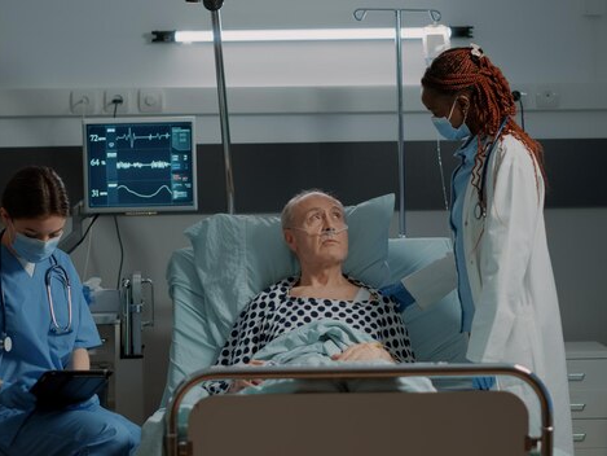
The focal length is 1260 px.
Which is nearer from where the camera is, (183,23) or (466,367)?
(466,367)

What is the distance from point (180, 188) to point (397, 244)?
3.07ft

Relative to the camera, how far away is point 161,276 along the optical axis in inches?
199

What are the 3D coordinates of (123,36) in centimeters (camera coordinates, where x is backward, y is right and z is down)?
(-497, -71, -75)

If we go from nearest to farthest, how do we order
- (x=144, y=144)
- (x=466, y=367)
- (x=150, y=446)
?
(x=466, y=367), (x=150, y=446), (x=144, y=144)

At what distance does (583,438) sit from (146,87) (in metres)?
2.13

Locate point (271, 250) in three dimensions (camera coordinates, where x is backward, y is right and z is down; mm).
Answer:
(-3995, -102, 72)

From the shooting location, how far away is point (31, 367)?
11.4 ft

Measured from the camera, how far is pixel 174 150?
459 centimetres

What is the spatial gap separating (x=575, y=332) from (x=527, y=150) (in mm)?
2087

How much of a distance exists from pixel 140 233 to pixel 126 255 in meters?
0.10

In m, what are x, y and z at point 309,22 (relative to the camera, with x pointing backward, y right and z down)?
(-5.04, 0.03, -0.82)

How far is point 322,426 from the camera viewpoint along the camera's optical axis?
253 cm

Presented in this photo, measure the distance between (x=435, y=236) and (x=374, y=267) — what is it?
1.21 meters

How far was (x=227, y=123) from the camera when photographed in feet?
14.8

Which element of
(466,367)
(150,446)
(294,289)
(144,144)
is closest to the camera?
(466,367)

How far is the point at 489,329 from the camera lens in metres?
3.11

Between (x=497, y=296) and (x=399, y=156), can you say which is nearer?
(x=497, y=296)

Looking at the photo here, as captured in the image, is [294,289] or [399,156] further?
[399,156]

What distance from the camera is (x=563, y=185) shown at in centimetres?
512

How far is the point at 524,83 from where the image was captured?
5055 mm

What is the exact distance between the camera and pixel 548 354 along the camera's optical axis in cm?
325

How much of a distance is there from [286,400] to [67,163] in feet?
8.69
